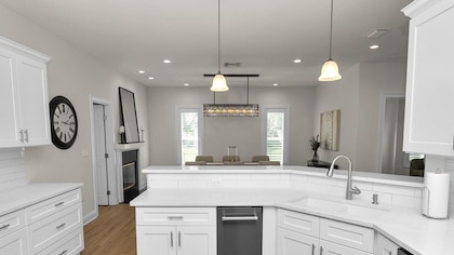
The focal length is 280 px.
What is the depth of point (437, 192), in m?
1.951
